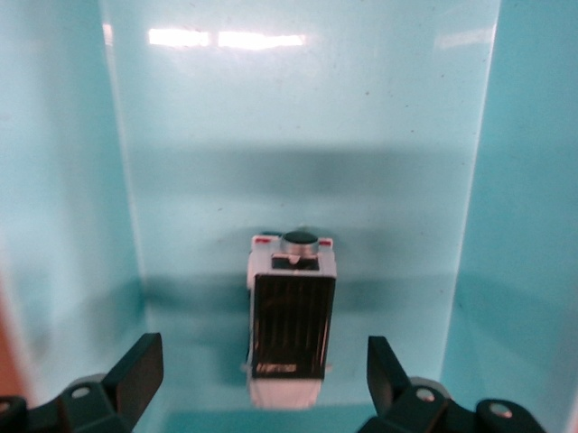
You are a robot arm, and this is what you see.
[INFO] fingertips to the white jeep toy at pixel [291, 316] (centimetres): 3
